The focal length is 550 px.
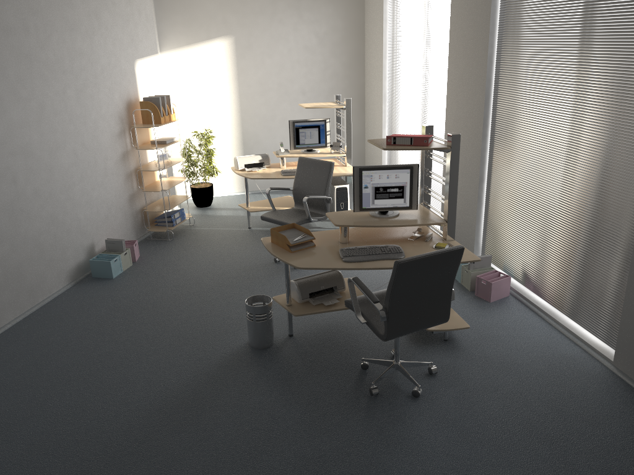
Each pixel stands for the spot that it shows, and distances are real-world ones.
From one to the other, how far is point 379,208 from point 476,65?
6.30ft

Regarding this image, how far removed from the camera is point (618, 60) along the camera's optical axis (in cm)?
362

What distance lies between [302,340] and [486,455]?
1.71 m

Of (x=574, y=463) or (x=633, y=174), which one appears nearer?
(x=574, y=463)

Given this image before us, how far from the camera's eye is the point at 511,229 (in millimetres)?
5082

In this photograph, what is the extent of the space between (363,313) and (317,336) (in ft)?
2.94

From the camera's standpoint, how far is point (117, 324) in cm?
473

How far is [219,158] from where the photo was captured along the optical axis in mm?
8340

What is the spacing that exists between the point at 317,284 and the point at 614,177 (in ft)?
7.47

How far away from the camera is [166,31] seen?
7.60 metres

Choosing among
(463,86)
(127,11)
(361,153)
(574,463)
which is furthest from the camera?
(361,153)

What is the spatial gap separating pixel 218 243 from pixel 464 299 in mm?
2983

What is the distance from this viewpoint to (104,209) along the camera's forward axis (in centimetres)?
601

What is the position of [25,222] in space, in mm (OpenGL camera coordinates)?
(-2601, 135, -4893)

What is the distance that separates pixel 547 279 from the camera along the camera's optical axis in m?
4.63

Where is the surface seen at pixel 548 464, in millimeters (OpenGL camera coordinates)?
(1288, -1261, -3050)

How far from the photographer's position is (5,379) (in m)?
4.00

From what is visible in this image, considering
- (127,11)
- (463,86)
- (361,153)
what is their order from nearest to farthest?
(463,86)
(127,11)
(361,153)

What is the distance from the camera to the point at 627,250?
3722 mm

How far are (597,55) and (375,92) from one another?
177 inches

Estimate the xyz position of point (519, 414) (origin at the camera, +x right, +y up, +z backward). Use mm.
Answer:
(1270, -1115, -3450)

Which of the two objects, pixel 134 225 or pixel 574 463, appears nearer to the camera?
pixel 574 463
